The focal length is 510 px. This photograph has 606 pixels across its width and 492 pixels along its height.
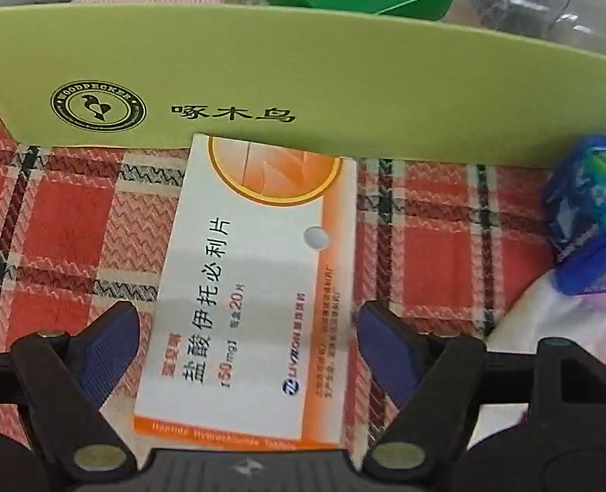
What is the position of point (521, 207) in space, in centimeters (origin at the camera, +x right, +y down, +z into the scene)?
(10.7, -1.6, 23.0)

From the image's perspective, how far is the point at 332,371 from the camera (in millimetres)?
163

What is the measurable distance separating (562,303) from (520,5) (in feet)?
0.436

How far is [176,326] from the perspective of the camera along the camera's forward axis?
0.521 feet

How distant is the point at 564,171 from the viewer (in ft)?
0.686

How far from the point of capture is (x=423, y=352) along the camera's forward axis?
0.335 ft

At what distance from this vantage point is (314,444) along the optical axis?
15.2 centimetres

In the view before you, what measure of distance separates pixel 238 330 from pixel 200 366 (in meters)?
0.017

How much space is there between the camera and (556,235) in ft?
0.718

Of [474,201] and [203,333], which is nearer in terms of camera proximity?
[203,333]

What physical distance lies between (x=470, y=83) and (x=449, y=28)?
0.105ft

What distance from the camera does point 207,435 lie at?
0.148m

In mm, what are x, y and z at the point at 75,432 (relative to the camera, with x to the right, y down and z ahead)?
(-32, 29, 66)

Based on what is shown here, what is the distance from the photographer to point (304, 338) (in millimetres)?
166

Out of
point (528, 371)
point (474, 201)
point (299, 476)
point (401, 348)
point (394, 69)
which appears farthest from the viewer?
point (474, 201)

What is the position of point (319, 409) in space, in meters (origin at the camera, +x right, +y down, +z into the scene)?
(0.006, 0.053, 0.157)

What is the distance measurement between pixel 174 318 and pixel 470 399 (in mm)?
106

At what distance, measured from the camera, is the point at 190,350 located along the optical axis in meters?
0.157

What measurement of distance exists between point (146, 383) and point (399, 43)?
0.132m

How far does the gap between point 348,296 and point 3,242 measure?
0.138 metres

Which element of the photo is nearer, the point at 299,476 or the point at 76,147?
the point at 299,476

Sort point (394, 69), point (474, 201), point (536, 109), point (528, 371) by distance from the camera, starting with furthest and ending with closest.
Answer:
point (474, 201) > point (536, 109) > point (394, 69) > point (528, 371)

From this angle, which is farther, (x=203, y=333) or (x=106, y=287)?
(x=106, y=287)
